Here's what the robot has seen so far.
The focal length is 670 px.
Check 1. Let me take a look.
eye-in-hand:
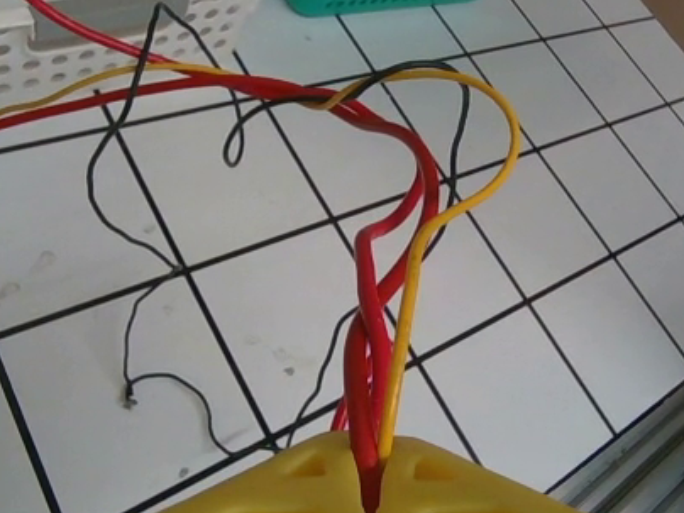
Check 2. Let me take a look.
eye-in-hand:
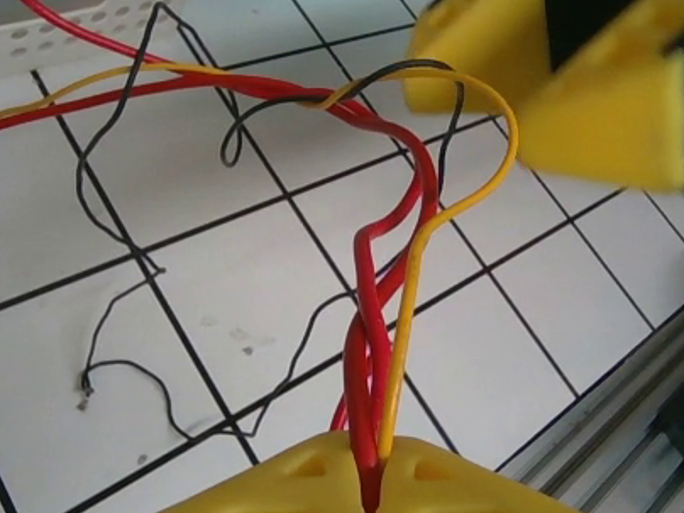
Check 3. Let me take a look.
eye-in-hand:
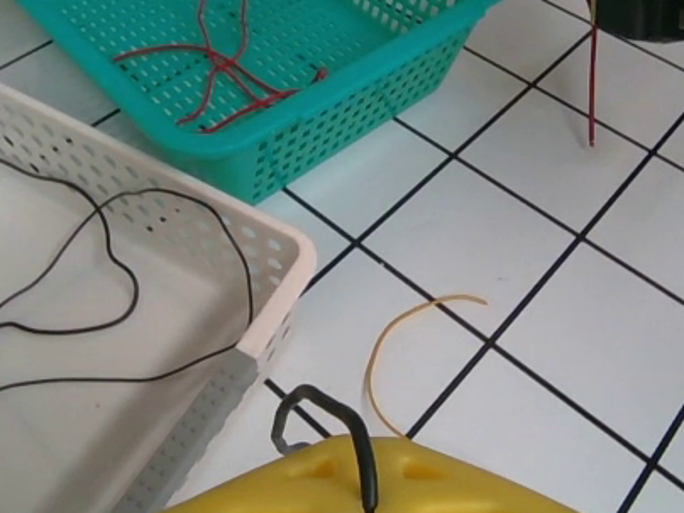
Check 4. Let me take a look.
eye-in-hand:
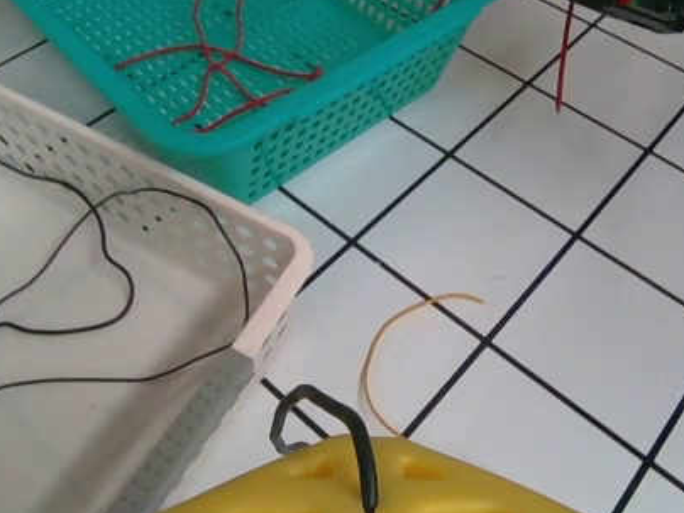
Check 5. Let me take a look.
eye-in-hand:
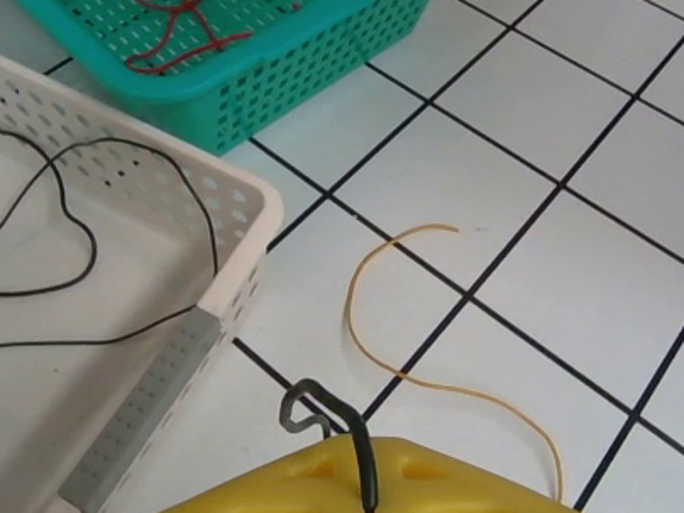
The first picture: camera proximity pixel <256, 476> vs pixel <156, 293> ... pixel <256, 476>
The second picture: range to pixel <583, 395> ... 430 millimeters
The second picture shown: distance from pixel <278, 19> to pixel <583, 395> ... 332 millimeters
